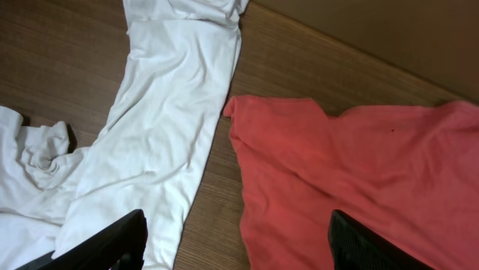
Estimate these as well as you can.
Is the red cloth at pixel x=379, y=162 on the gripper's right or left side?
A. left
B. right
B.
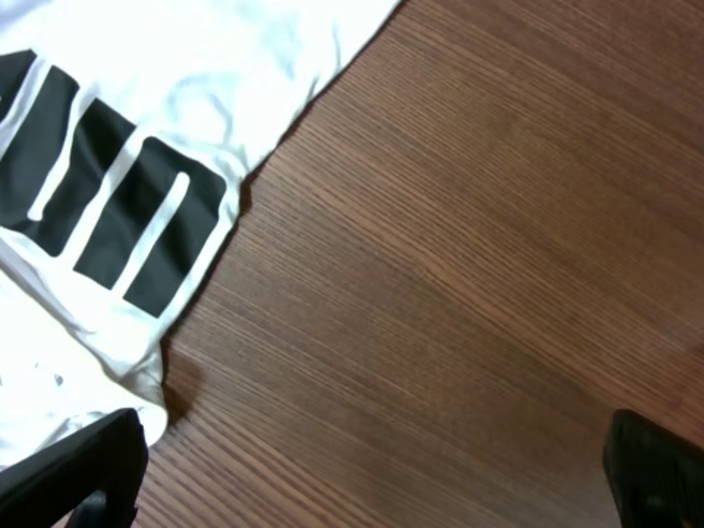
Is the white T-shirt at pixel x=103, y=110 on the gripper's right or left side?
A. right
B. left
B.
